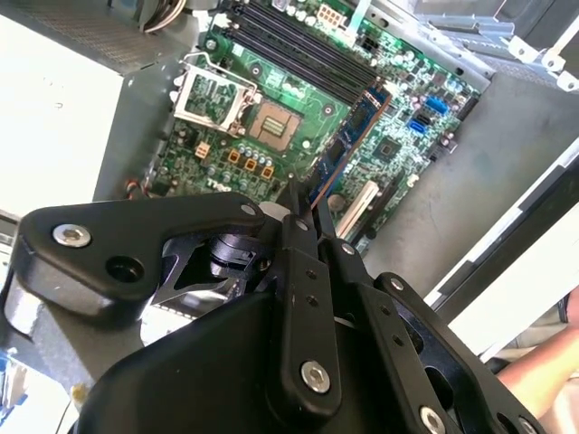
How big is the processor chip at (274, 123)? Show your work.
Actual size: about 3.9 cm
Endpoints: (265, 144), (283, 107)
Apparent size = sqrt((283 - 265)^2 + (144 - 107)^2) = 41 px
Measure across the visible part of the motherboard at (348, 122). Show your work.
Actual size: about 25.7 cm
Endpoints: (182, 79), (453, 150)
Apparent size = sqrt((453 - 182)^2 + (150 - 79)^2) = 280 px
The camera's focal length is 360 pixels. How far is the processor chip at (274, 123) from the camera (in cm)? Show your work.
Distance from the camera = focal length * actual size / apparent size = 360 * 3.9 / 41 = 34.2 cm
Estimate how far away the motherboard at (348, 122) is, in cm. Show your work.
Distance from the camera = focal length * actual size / apparent size = 360 * 25.7 / 280 = 33.0 cm
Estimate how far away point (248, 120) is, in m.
0.34
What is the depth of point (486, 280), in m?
0.24
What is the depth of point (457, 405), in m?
0.09
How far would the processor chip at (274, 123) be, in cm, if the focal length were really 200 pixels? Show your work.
Distance from the camera = focal length * actual size / apparent size = 200 * 3.9 / 41 = 19.0 cm
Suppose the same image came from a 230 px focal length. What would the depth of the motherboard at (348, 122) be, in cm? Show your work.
Distance from the camera = focal length * actual size / apparent size = 230 * 25.7 / 280 = 21.1 cm
